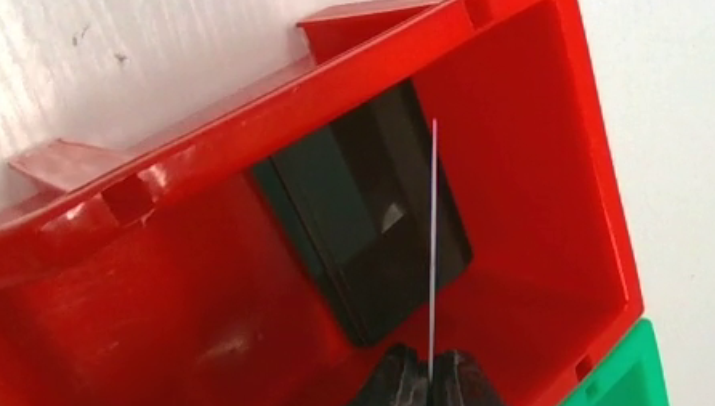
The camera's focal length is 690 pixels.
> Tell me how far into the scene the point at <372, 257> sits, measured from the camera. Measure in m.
About 0.242 m.
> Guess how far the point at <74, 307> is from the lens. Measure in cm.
About 19.7 cm.
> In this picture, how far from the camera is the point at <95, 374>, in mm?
About 202 mm.
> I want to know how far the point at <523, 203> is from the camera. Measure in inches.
About 8.9 in.
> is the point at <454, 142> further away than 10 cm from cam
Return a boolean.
True
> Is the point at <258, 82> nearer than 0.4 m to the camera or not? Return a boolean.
True
